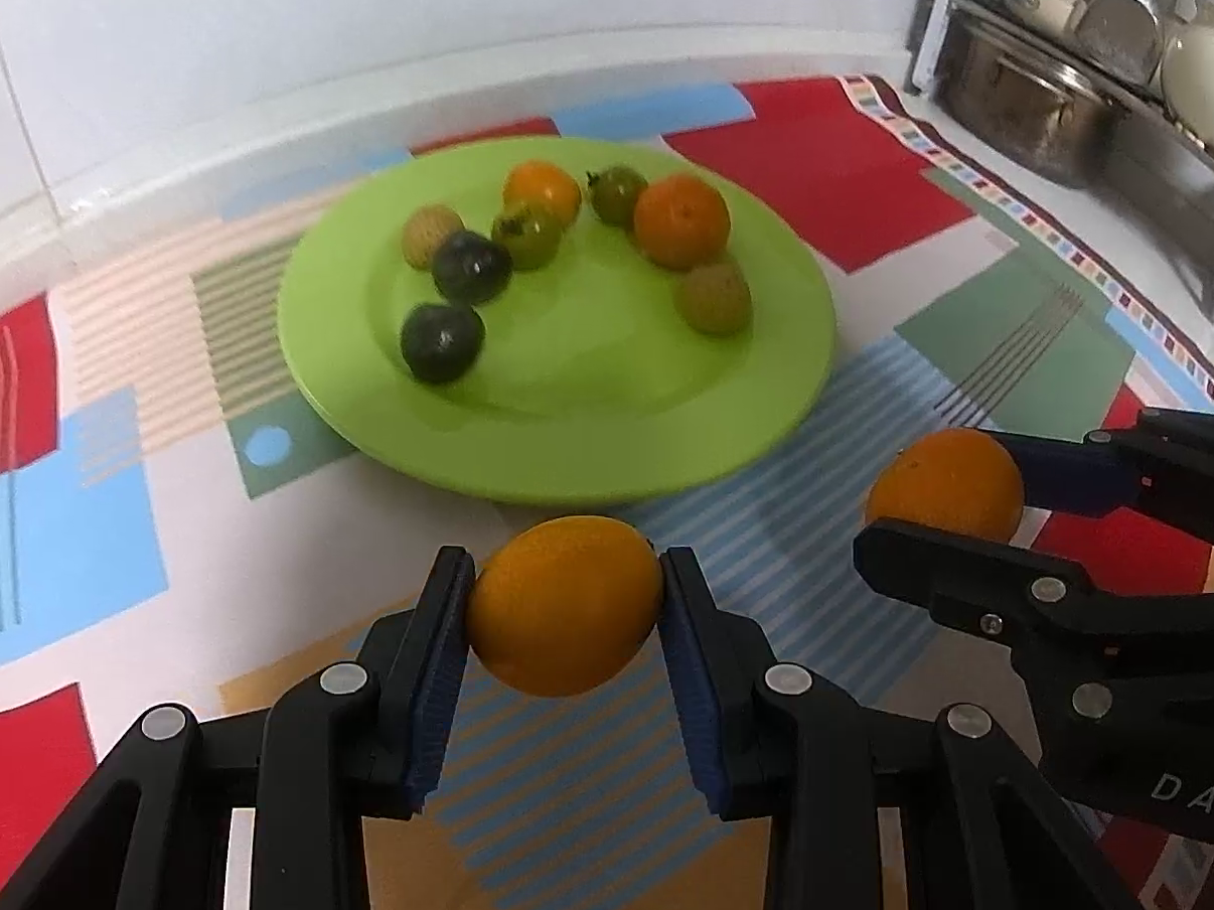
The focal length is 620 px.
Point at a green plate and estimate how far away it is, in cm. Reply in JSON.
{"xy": [591, 398], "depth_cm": 21.2}
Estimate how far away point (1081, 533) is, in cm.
18.4
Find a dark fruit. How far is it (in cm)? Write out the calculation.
Position in the image: (440, 338)
Edge pixels: (400, 343), (481, 343)
Span in pixels = 481 − 400 = 81 px
True span ≈ 2.7 cm
Depth = focal length × true span / span in pixels = 620 × 2.7 / 81 = 20.7 cm
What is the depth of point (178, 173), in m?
0.24
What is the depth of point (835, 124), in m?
0.40
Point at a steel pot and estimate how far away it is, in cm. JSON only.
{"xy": [1038, 111], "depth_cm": 38.8}
